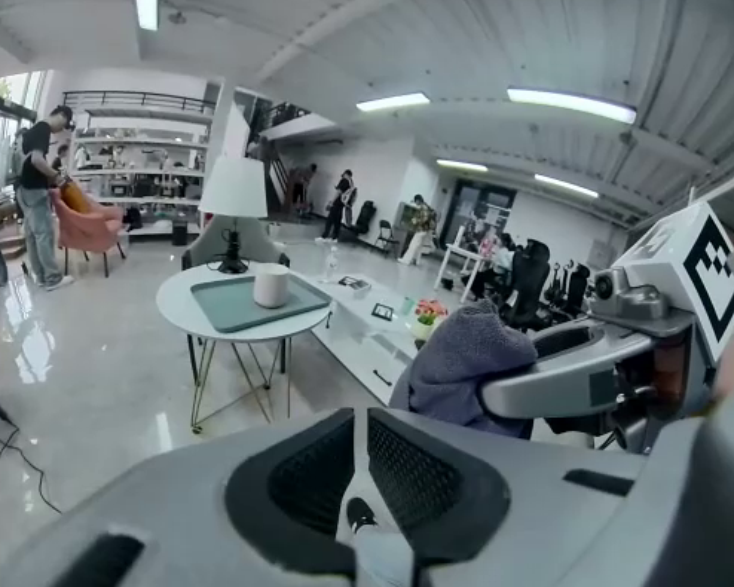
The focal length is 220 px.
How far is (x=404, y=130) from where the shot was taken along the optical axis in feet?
13.089

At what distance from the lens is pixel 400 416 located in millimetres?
99

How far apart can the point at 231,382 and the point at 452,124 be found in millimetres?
4620

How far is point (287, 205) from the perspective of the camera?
542.2cm

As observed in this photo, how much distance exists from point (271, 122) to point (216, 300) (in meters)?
6.279

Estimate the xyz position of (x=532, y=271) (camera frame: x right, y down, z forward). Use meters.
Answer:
(1.481, -0.205, 1.765)

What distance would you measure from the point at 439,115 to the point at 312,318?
4.015 meters

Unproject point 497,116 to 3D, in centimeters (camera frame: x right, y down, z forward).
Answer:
(182.7, -246.9, 243.9)

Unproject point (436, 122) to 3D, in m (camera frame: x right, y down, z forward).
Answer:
(1.235, -3.011, 3.353)

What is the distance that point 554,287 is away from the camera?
381.8cm

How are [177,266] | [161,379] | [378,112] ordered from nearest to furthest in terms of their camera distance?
[161,379] < [177,266] < [378,112]

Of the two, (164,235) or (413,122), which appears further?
(413,122)

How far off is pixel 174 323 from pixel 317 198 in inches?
234.84

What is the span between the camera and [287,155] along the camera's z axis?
18.209 ft

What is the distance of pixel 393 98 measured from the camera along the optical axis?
2.411m

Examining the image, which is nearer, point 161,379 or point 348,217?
point 161,379

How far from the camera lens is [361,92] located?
111.36 inches

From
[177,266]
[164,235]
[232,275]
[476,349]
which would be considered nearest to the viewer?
[476,349]

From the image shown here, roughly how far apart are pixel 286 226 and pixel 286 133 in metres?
2.658

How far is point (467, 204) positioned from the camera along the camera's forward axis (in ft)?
17.277

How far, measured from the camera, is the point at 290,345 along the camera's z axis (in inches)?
53.38

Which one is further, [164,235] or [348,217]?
[348,217]

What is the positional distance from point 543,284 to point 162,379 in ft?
9.181
